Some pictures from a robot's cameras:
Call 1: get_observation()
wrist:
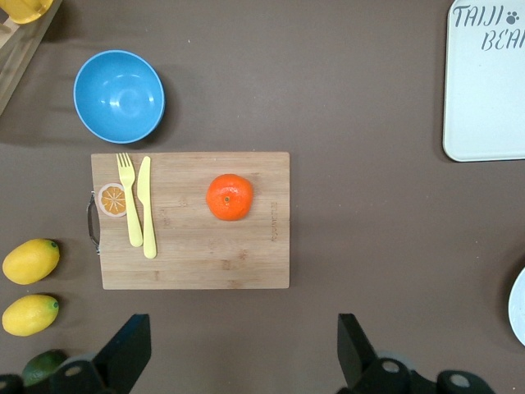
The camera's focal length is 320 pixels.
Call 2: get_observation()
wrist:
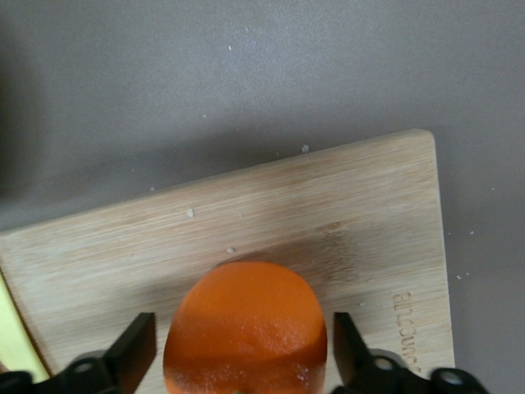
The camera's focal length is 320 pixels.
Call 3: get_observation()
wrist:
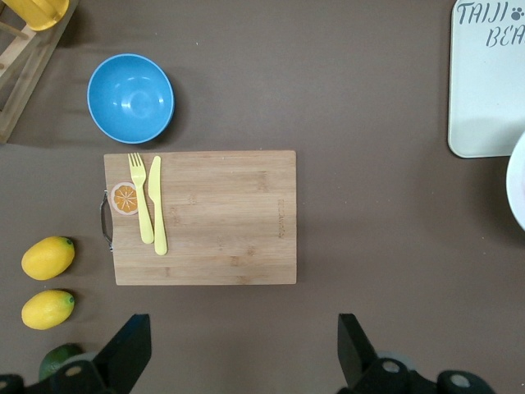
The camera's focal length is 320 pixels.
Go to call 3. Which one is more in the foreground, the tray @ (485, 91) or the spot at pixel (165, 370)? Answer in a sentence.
Measured from the camera, the closer of the tray @ (485, 91) and the spot at pixel (165, 370) is the tray @ (485, 91).
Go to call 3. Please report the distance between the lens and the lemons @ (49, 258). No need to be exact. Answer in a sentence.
The lemons @ (49, 258) is at a depth of 54 cm.
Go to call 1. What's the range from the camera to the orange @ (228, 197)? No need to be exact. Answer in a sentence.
The estimated depth of the orange @ (228, 197) from the camera is 48 cm.
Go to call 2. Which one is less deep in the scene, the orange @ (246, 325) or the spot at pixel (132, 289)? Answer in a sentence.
The orange @ (246, 325) and the spot at pixel (132, 289) differ in depth, and the closer of them is the orange @ (246, 325).
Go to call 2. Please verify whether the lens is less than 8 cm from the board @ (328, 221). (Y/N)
N
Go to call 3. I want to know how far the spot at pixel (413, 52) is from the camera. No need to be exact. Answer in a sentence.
Relative to the camera, the spot at pixel (413, 52) sits at a depth of 53 cm.
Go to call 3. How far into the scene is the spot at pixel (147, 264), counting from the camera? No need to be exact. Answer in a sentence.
The camera sees the spot at pixel (147, 264) at a depth of 57 cm.
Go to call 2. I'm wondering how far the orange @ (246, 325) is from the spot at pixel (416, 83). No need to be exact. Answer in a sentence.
The segment joining the spot at pixel (416, 83) and the orange @ (246, 325) has a length of 14 cm.
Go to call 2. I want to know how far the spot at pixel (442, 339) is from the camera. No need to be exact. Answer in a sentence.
The spot at pixel (442, 339) appears at a camera distance of 18 cm.
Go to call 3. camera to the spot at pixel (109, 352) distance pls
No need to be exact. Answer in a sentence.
Seen from the camera, the spot at pixel (109, 352) lies at a depth of 12 cm.
